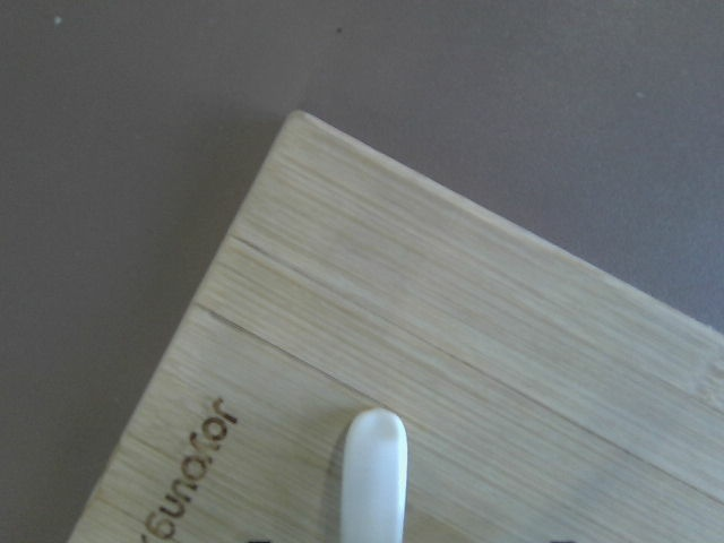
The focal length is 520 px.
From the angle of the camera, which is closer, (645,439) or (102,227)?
(645,439)

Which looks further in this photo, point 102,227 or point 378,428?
point 102,227

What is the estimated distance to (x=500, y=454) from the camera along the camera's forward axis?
0.493 ft

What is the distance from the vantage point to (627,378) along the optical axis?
14.7cm

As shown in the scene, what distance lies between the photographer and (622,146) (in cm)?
16.0

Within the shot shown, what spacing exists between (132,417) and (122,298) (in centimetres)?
3.9

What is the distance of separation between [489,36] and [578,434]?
0.121 m

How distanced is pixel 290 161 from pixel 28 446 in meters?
0.131

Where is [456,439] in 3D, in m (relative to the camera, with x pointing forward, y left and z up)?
(0.151, -0.027, -0.049)

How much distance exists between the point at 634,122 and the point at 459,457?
11.3 cm

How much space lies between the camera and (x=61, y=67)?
0.547ft

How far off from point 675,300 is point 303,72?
0.443ft

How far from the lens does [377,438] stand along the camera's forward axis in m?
0.143

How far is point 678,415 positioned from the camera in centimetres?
14.7

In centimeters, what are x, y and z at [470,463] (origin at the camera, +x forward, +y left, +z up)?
(15.1, -3.1, -5.6)

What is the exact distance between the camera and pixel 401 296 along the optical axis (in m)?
0.149

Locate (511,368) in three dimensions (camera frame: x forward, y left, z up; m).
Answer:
(0.149, -0.042, -0.028)

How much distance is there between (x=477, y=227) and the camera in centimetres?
14.7

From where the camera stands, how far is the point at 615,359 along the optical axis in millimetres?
147

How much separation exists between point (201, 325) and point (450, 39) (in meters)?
0.114
